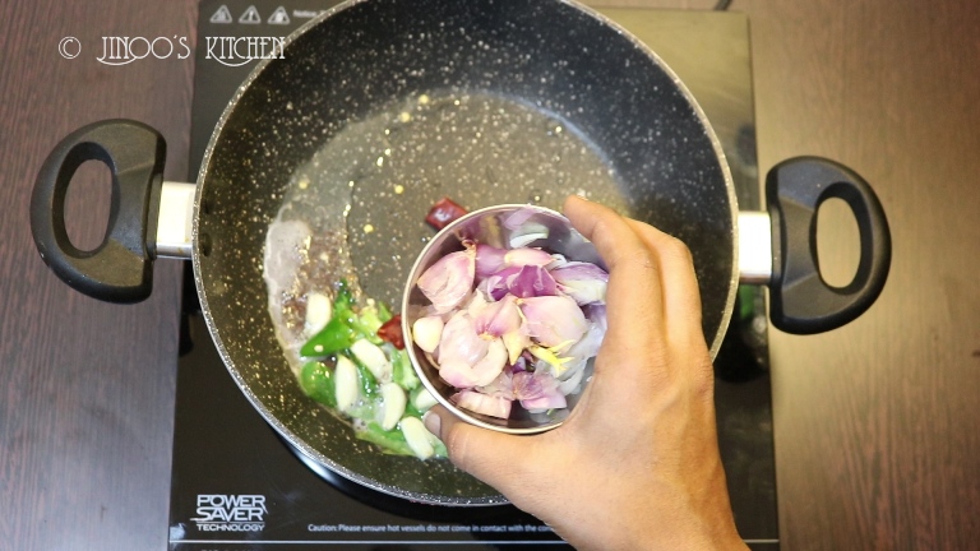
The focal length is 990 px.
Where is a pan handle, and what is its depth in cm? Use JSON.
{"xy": [124, 214], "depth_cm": 41.2}
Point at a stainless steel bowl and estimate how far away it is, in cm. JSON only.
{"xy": [499, 237], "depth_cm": 42.6}
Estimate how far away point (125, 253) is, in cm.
41.1
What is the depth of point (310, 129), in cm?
48.5
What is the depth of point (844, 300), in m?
0.414
